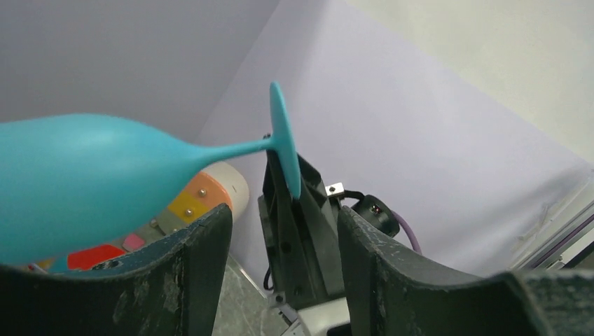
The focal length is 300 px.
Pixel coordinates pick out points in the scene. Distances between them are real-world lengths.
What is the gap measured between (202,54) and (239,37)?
145 mm

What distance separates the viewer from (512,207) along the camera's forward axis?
782 millimetres

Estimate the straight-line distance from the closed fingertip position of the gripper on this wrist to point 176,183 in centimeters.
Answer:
7.0

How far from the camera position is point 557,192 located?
0.75 metres

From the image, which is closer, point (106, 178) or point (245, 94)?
point (106, 178)

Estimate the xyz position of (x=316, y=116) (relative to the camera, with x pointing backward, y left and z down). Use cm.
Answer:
(-95.9, -6.4, -16.9)

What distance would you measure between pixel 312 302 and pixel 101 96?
81.3cm

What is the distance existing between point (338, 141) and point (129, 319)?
896 millimetres

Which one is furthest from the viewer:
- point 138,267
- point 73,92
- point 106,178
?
point 73,92

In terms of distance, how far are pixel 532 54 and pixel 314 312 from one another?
0.91m

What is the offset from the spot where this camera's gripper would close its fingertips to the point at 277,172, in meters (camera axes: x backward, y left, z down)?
(-0.059, 0.007, -0.016)

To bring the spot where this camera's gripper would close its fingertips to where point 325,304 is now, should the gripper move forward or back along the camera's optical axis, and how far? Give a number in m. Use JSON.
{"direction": "forward", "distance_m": 0.073}

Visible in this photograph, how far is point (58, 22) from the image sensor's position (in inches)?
24.11

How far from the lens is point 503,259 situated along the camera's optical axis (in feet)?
2.59

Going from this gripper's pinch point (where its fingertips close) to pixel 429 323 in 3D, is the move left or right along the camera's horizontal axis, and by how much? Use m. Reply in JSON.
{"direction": "right", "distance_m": 0.030}

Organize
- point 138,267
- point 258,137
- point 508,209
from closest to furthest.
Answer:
point 138,267 < point 508,209 < point 258,137

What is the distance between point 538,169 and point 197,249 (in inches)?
36.63

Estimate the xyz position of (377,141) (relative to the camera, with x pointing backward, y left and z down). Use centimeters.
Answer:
(-89.2, -23.9, -8.3)

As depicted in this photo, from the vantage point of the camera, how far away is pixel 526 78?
30.52 inches

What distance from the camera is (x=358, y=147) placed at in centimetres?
91.0

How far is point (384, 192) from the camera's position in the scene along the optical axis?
886 millimetres

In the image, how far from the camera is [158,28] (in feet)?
2.51

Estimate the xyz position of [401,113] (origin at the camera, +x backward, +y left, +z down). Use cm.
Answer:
(-87.1, -30.3, -16.4)

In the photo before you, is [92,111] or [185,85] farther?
[185,85]

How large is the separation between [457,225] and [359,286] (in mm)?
848

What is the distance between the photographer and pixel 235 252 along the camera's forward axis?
107.0cm

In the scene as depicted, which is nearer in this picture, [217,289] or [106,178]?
[217,289]
